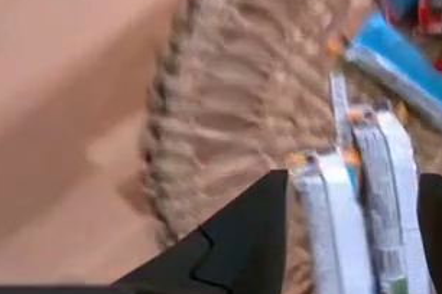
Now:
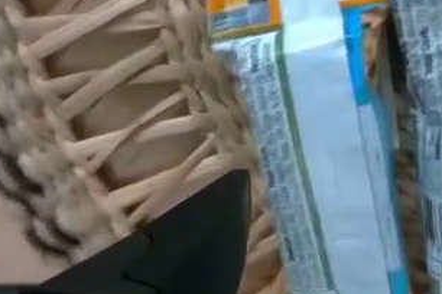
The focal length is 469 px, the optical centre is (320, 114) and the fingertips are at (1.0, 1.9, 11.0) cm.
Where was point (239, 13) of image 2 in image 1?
[303, 167]
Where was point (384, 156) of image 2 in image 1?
[364, 226]
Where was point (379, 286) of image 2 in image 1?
[364, 292]
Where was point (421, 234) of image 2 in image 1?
[375, 273]
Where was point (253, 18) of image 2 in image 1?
[309, 168]
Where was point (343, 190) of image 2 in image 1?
[349, 242]
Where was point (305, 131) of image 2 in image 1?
[334, 215]
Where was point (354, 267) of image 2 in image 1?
[352, 283]
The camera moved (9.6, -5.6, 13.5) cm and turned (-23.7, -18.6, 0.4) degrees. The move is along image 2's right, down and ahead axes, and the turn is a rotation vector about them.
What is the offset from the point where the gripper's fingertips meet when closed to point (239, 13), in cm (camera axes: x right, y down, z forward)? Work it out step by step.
In image 1: (303, 167)
Lens distortion: small
Corrected for the turn = (303, 167) rotated by (23.7, 18.6, -0.4) degrees = (464, -36)
Shift in x = 464 - 239 = 225 px
Pixels from centre = 464 - 320 = 144 px
Depth = (focal length * move right - pixels from centre * move ahead) / shift = (469 * 9.6 - 144 * 13.5) / 225 = (4502.4 - 1944) / 225 = 2558.4 / 225 = 11.4 cm
Right of the camera = (x - centre x) * depth / focal length = (239 - 320) * 11.4 / 469 = -2.0 cm
Down from the camera = (y - centre y) * depth / focal length = (13 - 114) * 11.4 / 469 = -2.5 cm
From the fingertips = (right, down, depth) - fingertips = (-2.0, -2.5, 11.4) - (1.0, 1.9, 11.0) = (-3.0, -4.4, 0.4) cm
Is that point where the fingertips would close? no
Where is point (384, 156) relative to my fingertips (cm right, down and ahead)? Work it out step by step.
In image 1: (364, 226)
Lens distortion: small
Corrected for the turn = (364, 226) rotated by (23.7, 18.6, -0.4) degrees = (529, 27)
Shift in x = 529 - 384 = 145 px
Pixels from centre = 529 - 320 = 209 px
Depth = (focal length * move right - pixels from centre * move ahead) / shift = (469 * 9.6 - 209 * 13.5) / 145 = (4502.4 - 2821.5) / 145 = 1680.9 / 145 = 11.6 cm
Right of the camera = (x - centre x) * depth / focal length = (384 - 320) * 11.6 / 469 = 1.6 cm
Down from the camera = (y - centre y) * depth / focal length = (156 - 114) * 11.6 / 469 = 1.0 cm
From the fingertips = (right, down, depth) - fingertips = (1.6, 1.0, 11.6) - (1.0, 1.9, 11.0) = (0.6, -0.9, 0.6) cm
Is that point where the fingertips would close? maybe
